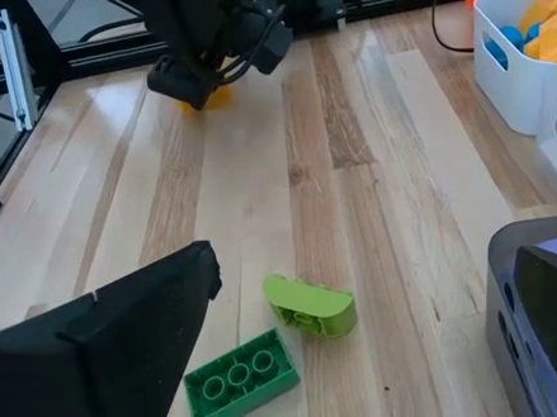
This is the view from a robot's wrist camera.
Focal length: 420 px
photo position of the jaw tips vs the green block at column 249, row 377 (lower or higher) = Higher.
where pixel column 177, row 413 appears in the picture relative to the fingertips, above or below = Below.
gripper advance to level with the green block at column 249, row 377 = 0.10 m.
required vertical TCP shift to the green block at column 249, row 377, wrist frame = 0.14 m down.
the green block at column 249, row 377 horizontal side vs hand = Left.
